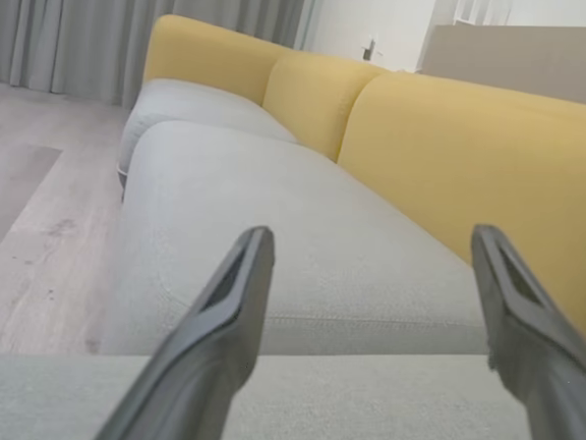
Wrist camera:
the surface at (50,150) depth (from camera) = 2.08 m.
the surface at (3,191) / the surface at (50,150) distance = 0.55 m.
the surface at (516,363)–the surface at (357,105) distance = 1.57 m.
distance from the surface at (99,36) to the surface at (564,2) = 2.73 m.
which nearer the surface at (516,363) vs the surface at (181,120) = The surface at (516,363).
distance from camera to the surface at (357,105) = 1.59 m.
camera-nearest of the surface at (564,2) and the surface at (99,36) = The surface at (564,2).
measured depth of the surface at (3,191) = 1.58 m.
